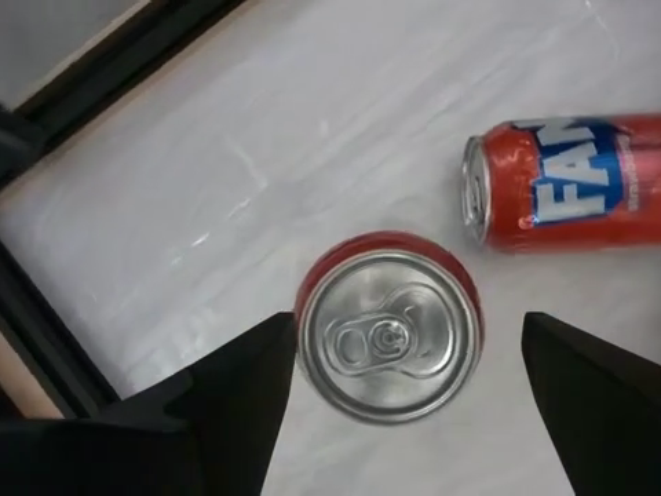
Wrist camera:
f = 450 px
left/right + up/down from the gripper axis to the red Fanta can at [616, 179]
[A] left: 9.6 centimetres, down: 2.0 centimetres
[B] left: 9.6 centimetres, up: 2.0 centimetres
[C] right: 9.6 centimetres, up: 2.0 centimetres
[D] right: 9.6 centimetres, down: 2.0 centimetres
[C] right: 9.6 centimetres, up: 2.0 centimetres

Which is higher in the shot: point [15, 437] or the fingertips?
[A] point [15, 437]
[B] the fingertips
[B] the fingertips

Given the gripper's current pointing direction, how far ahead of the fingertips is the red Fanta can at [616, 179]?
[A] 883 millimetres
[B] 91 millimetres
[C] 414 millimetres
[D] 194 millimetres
[B] 91 millimetres

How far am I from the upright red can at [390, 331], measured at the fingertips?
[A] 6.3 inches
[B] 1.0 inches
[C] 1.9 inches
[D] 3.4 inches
[B] 1.0 inches

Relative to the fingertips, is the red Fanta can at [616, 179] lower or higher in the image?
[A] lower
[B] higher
[B] higher

